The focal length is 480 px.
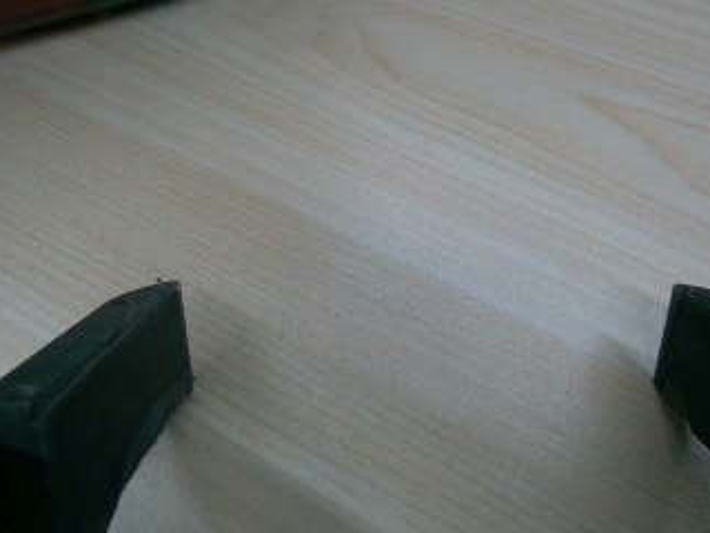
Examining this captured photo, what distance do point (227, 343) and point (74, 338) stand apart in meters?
0.039

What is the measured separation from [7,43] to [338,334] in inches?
5.39

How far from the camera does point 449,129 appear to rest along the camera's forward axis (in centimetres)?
12.6

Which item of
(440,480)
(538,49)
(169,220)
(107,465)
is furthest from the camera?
(538,49)

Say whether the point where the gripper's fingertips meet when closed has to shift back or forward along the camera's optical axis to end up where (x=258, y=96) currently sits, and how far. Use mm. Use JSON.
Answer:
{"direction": "forward", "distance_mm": 23}

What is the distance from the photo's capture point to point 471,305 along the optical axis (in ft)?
0.339

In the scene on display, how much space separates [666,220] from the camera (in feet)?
0.362

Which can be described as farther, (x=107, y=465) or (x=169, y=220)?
(x=169, y=220)

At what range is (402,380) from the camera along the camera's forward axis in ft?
0.317

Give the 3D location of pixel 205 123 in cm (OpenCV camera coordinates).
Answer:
(-4.0, -3.8, 13.1)

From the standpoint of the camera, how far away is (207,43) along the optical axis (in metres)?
0.145

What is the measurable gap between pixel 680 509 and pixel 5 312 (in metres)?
0.141

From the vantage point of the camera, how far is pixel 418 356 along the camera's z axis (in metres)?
0.099

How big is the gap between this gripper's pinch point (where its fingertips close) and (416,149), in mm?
38

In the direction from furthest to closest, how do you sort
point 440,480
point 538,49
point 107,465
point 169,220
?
point 538,49
point 169,220
point 440,480
point 107,465

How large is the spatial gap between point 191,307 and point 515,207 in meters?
0.078

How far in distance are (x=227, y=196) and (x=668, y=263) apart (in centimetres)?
10.4

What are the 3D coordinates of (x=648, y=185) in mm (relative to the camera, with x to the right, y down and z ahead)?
(73, -20, 115)

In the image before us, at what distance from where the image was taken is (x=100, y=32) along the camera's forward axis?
14.9 cm

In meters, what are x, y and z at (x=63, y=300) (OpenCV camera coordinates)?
(-0.064, 0.008, 0.109)

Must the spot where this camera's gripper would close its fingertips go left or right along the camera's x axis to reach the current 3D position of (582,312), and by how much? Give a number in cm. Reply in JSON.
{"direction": "right", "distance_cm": 3.5}

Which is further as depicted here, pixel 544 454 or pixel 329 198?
pixel 329 198

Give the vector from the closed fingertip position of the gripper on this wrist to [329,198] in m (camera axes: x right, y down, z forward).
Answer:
(-0.020, -0.023, 0.006)

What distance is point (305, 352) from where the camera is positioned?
10.1cm

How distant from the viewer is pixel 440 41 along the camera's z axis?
0.466 ft

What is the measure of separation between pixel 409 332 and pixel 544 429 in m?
0.032

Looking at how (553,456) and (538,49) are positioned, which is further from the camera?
(538,49)
